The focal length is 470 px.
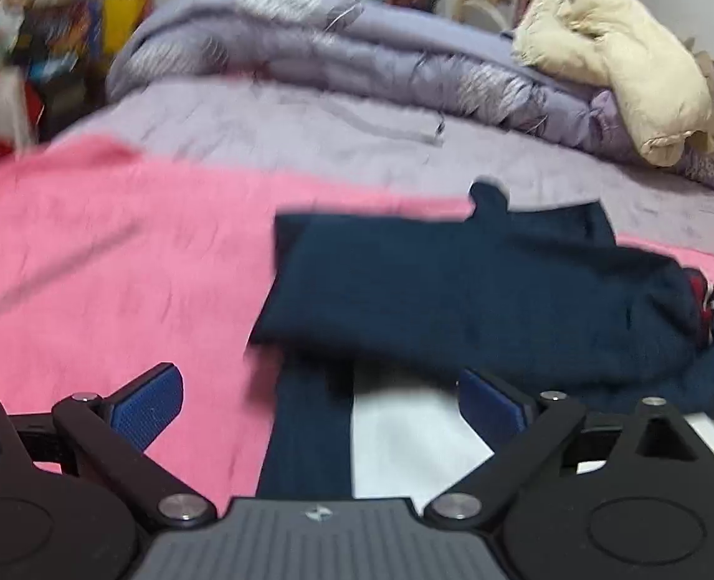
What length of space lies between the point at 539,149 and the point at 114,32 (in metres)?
1.879

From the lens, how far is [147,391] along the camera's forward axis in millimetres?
115

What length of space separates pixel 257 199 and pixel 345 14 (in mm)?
643

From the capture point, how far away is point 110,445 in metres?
0.074

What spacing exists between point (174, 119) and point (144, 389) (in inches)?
26.29

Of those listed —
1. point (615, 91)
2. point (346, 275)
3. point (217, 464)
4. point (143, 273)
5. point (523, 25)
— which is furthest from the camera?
point (523, 25)

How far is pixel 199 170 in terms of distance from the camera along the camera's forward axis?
505 millimetres

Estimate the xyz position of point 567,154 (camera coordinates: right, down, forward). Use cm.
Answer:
(45.5, -28.2, 89.5)

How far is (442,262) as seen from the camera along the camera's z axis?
1.067 ft

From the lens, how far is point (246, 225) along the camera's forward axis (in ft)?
1.363

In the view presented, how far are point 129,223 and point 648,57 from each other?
106.5 centimetres

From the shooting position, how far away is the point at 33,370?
0.730 ft

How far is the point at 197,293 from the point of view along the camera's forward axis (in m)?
0.319

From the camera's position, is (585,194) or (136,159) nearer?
(136,159)

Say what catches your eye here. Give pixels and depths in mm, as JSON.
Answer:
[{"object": "rolled lilac quilt", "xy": [320, 49], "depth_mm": 891}, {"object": "cream garment", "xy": [619, 55], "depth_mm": 825}, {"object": "pink sheet", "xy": [71, 253], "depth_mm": 327}, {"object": "navy garment", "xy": [476, 291], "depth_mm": 319}, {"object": "white panel", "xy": [414, 447], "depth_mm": 222}]

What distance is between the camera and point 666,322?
13.16 inches

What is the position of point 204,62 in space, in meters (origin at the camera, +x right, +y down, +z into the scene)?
(-0.331, -0.500, 0.902)

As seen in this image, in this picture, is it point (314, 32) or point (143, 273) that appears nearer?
point (143, 273)
